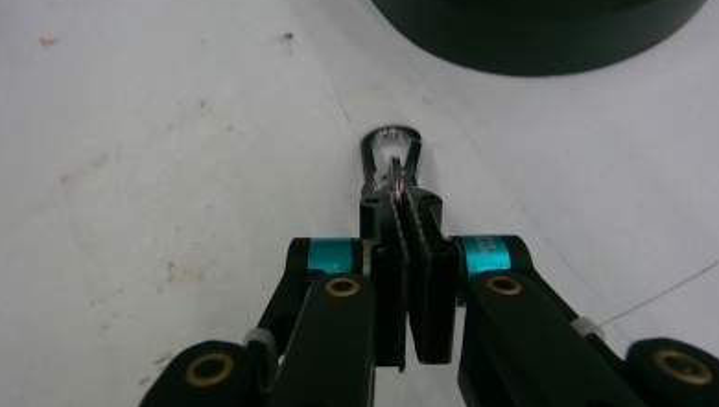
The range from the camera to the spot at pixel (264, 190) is 6.2 inches.
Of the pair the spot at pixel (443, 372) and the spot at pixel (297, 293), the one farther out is the spot at pixel (443, 372).
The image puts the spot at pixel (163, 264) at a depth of 6.0 inches.
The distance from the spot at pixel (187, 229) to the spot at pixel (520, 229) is 4.9 inches.
